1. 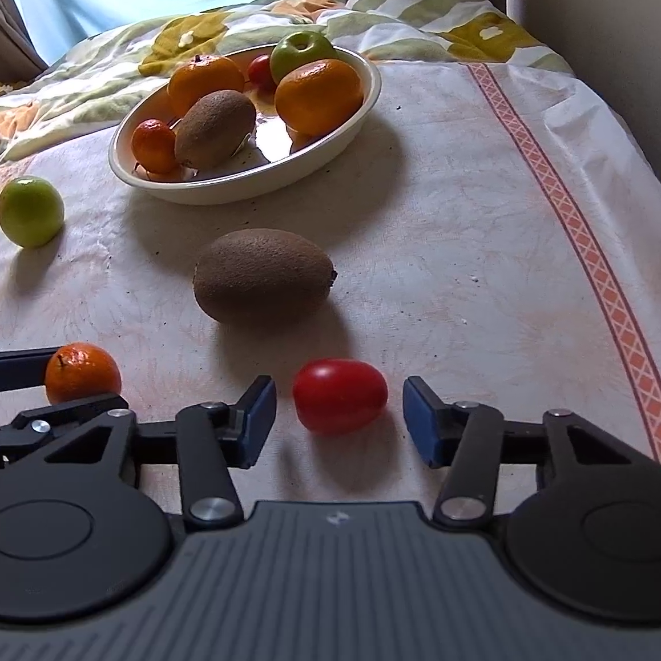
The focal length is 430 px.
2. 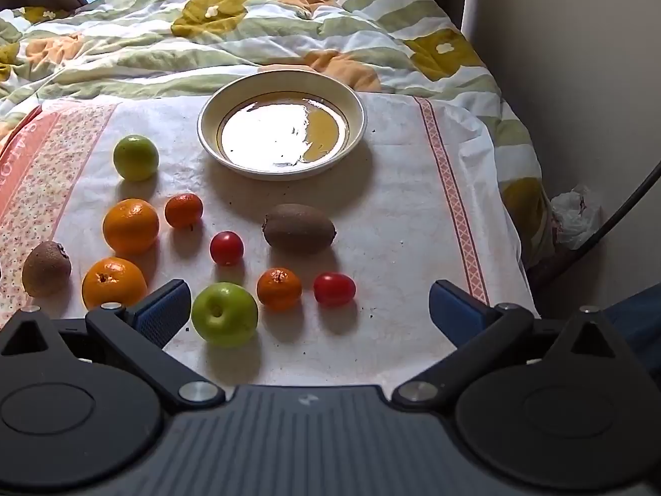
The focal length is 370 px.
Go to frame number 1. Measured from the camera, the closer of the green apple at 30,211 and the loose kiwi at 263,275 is the loose kiwi.
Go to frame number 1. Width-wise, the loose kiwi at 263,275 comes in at four centimetres.
